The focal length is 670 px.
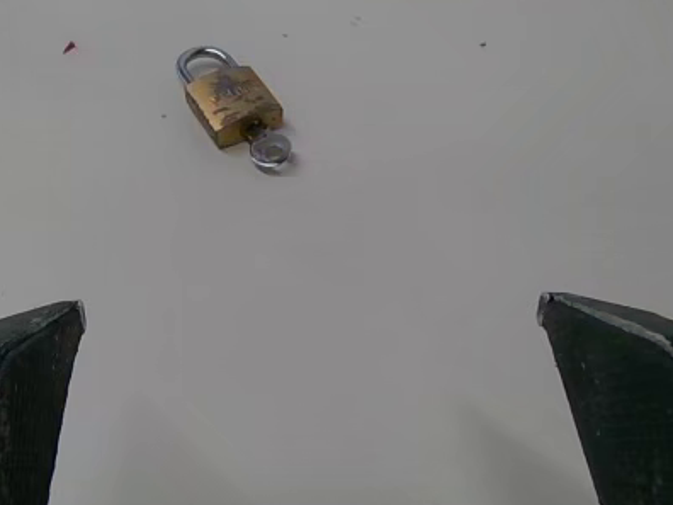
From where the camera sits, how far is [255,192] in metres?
0.19

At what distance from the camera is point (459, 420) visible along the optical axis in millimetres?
140

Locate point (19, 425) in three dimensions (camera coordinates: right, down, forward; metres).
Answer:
(-0.036, 0.020, 0.072)

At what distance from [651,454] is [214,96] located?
158 millimetres

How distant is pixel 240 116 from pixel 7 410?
143 millimetres

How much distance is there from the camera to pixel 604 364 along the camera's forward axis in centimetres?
9.1

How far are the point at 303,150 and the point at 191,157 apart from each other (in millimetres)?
34

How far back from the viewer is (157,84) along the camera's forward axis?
0.21 m

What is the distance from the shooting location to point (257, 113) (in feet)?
0.66

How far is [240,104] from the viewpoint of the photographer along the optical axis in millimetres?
201

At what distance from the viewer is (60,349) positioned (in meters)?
0.09

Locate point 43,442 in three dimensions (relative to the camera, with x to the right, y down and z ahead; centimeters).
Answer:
(-3.7, 2.4, 8.0)

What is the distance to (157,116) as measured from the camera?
0.676ft

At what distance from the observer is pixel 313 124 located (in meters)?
0.21

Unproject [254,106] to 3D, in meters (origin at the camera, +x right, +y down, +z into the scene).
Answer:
(-0.025, -0.044, 0.201)
